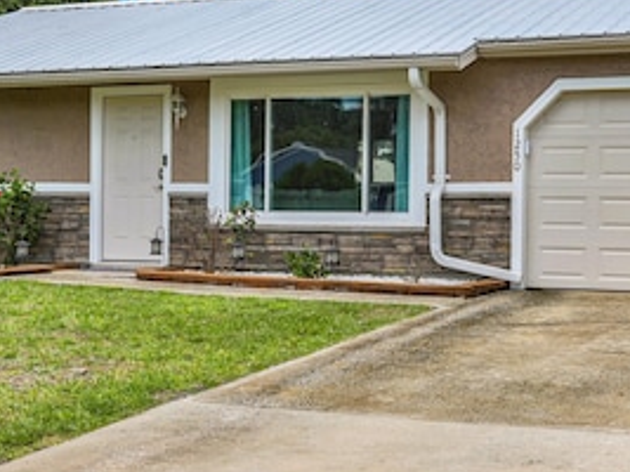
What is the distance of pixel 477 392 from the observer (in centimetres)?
632

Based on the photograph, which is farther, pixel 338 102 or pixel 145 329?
pixel 338 102

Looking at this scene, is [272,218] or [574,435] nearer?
[574,435]

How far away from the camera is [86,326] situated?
8.54 metres

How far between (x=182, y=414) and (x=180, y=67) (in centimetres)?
737

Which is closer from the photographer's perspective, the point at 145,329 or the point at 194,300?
the point at 145,329

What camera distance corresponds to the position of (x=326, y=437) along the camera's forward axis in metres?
5.29

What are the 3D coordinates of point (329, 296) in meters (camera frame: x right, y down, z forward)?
(0.14, 0.58, 10.93)

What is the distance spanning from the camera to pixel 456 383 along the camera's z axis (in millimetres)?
6608

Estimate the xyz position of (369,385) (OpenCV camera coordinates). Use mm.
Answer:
(314, 869, 6545)

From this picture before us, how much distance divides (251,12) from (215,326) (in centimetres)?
799

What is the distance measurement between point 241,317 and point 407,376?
2.67m

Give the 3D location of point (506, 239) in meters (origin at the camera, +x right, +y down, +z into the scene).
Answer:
(2.01, 0.04, 11.91)

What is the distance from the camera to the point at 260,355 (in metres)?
7.54

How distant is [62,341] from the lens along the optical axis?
312 inches

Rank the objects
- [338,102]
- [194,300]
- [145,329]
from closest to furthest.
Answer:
1. [145,329]
2. [194,300]
3. [338,102]

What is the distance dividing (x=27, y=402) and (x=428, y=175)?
694 cm

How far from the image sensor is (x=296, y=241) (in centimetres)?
1263

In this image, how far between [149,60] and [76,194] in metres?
1.98

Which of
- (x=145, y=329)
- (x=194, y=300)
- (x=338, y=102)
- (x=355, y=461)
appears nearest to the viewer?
(x=355, y=461)

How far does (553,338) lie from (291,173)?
505 cm

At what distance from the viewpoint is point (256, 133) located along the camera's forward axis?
1291 cm

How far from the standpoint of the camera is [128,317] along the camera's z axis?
9.09 m
